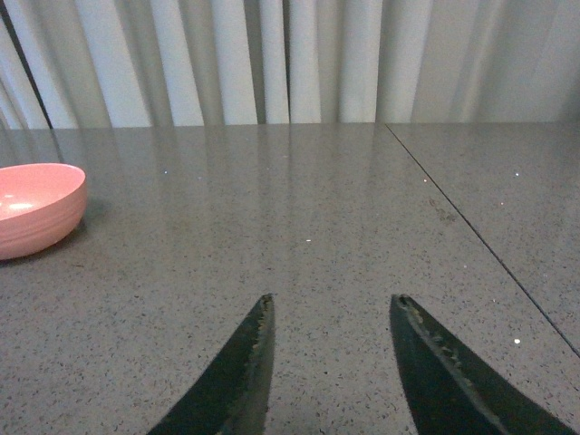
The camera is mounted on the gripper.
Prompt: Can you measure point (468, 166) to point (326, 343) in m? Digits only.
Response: 0.400

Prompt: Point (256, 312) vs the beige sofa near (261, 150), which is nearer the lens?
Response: Beige sofa not visible

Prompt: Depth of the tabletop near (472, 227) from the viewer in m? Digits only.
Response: 0.381

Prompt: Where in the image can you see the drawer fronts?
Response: No drawer fronts in view

